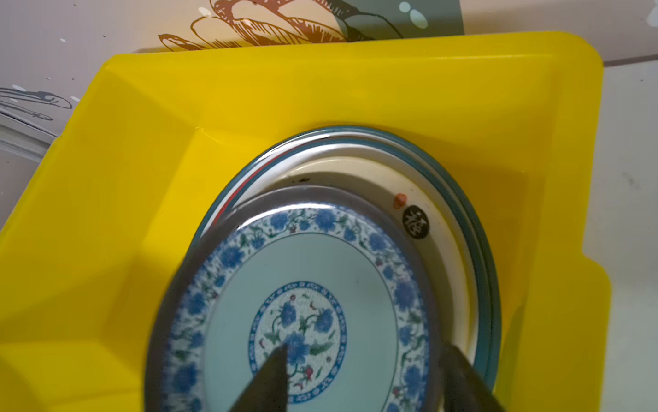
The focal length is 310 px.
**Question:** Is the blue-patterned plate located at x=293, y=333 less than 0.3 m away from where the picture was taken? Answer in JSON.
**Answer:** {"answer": true}

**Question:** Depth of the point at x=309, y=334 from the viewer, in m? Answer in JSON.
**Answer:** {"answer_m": 0.175}

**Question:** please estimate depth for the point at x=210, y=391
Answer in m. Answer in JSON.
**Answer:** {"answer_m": 0.179}

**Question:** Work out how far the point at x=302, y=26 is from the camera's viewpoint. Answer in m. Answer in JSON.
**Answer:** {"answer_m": 0.235}

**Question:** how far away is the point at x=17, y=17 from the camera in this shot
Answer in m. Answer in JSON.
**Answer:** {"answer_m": 0.302}

